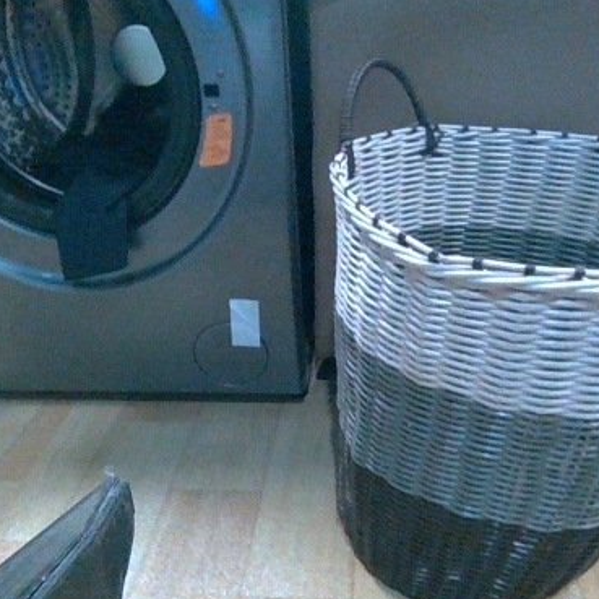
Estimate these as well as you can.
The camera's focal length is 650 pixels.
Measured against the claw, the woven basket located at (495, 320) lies right.
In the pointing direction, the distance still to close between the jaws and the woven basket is 14 inches.
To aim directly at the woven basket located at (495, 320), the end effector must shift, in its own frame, down.
